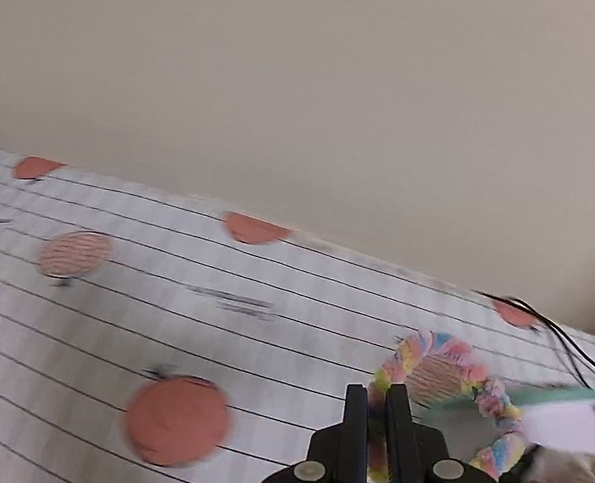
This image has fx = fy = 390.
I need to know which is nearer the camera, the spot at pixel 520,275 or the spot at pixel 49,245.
The spot at pixel 49,245 is closer to the camera.
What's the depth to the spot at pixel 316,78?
Looks like 32.0 cm.
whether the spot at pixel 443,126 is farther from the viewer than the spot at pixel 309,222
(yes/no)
No.
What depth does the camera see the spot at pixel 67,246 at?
The camera is 29.0 cm from the spot at pixel 67,246.
